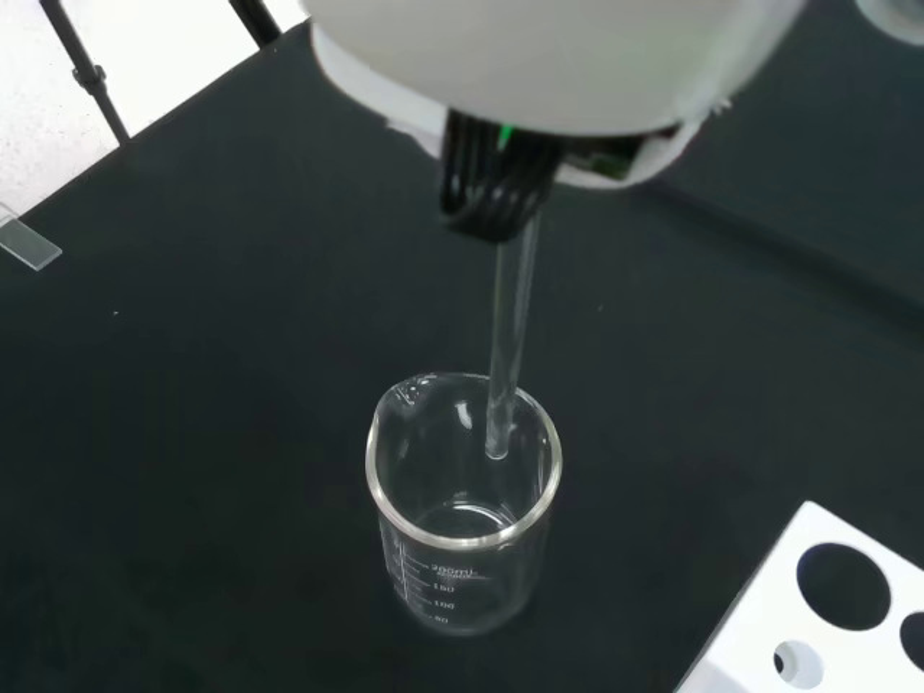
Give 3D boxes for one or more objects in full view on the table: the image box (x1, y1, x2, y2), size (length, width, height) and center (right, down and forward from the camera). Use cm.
glass beaker: [367, 374, 562, 635]; [6.7, 6.5, 9.7]; [0.1, 6.6, 34.3] cm

